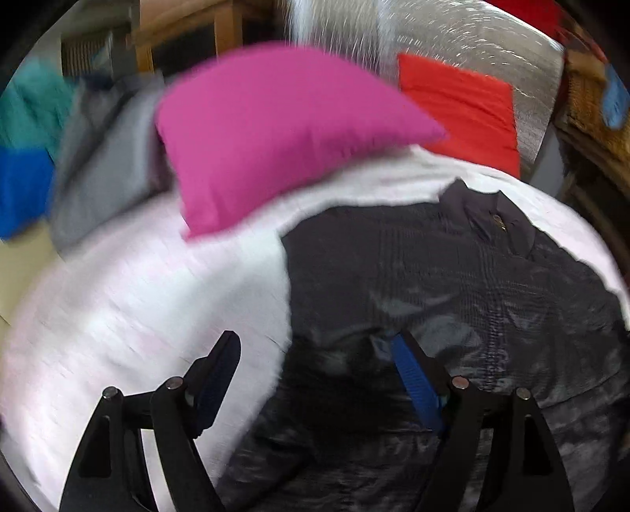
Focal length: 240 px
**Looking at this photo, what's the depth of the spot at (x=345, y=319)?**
around 14.6 centimetres

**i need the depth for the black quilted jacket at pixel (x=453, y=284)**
around 16.4 centimetres

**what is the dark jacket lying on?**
a whitish-pink cloth

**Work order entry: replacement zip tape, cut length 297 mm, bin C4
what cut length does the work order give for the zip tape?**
297 mm

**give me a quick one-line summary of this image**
A two-fingered gripper is over a dark jacket spread on a pale surface, with bright cushions and a shiny silver sheet behind it.

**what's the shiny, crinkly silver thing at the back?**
It looks like a sheet or panel covered in silver foil.

